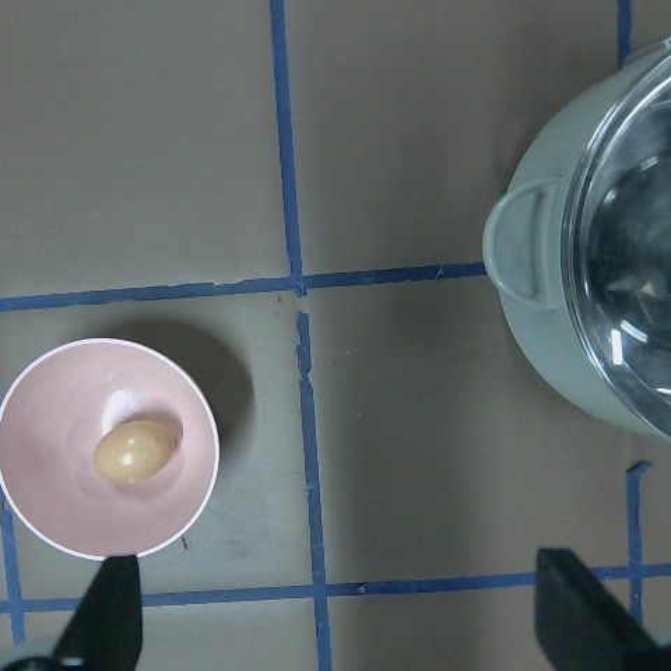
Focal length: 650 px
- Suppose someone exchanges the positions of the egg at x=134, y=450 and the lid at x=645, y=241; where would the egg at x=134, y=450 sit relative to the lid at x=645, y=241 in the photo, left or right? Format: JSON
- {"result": "right"}
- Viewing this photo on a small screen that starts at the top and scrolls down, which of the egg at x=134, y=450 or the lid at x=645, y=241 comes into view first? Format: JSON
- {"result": "the lid"}
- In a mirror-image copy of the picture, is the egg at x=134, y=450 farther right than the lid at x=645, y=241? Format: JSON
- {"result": "yes"}
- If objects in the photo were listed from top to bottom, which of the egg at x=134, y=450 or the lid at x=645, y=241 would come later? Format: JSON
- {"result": "the egg"}
